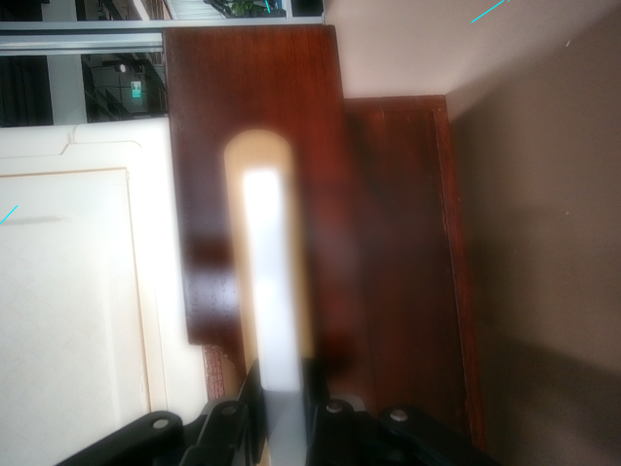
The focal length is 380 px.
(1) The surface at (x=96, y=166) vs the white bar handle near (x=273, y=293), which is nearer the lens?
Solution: the white bar handle near (x=273, y=293)
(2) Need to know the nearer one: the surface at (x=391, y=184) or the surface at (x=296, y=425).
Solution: the surface at (x=296, y=425)
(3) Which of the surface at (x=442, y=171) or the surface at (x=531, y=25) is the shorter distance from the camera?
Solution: the surface at (x=531, y=25)
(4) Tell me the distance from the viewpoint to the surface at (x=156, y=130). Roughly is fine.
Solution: 11 inches
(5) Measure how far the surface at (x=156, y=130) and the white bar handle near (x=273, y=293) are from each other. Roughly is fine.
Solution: 8 inches
